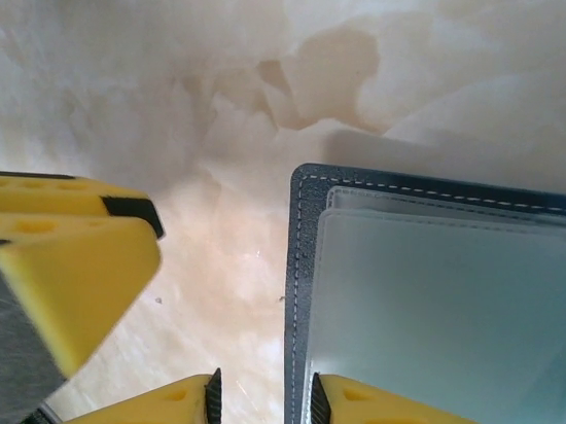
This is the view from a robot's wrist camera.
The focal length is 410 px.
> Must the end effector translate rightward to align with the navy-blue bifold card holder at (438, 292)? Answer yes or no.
Yes
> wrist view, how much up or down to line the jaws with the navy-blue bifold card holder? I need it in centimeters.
Up 1.9 centimeters
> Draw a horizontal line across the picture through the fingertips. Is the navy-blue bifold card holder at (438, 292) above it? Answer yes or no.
Yes
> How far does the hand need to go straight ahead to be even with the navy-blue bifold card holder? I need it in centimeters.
1.4 centimeters
